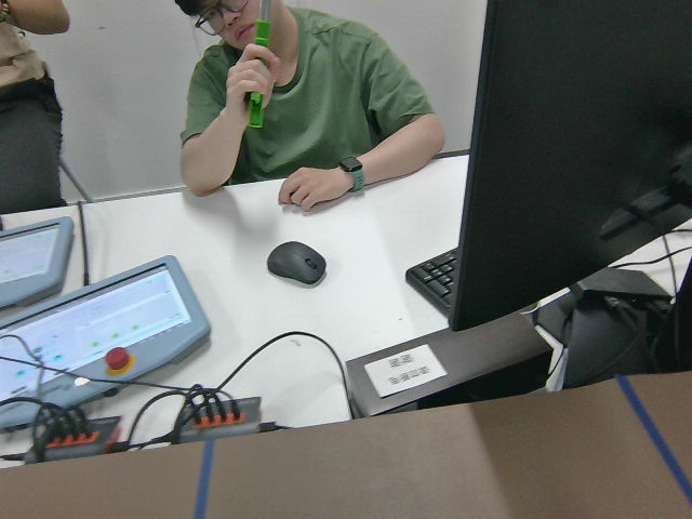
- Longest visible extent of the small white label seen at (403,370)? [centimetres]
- approx. 8.0 cm
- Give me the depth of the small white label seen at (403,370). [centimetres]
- approx. 55.9 cm
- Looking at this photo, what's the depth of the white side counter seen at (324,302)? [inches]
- approx. 29.9 in
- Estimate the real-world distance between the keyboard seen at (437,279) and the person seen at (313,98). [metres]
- approx. 0.537 m
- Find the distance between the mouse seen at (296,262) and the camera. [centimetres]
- approx. 79.8 cm
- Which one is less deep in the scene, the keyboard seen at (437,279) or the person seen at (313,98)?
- the keyboard
